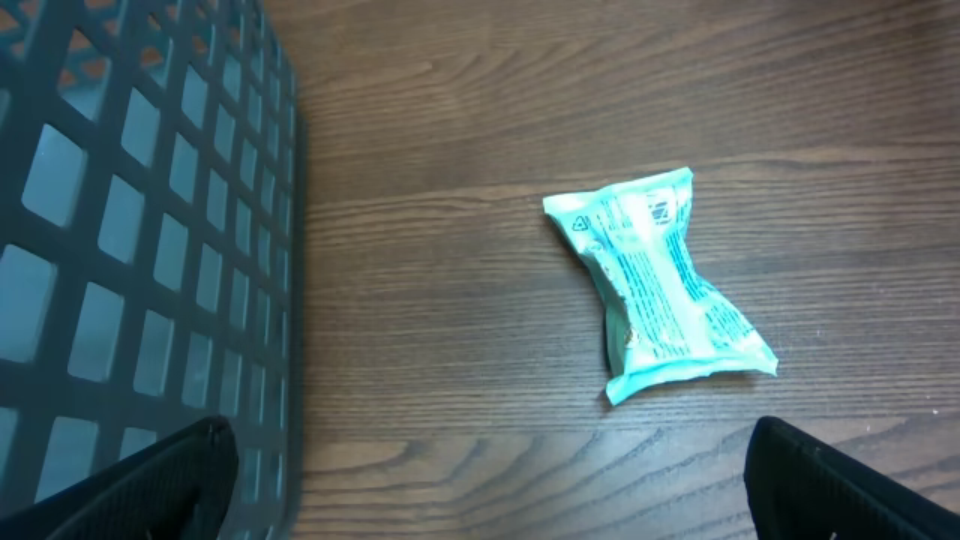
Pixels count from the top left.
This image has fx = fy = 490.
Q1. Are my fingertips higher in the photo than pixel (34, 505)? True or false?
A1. true

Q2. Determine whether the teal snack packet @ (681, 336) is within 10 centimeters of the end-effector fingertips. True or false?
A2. false

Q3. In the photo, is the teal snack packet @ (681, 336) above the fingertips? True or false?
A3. true

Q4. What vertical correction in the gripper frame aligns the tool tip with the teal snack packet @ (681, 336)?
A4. 6.0 centimeters down

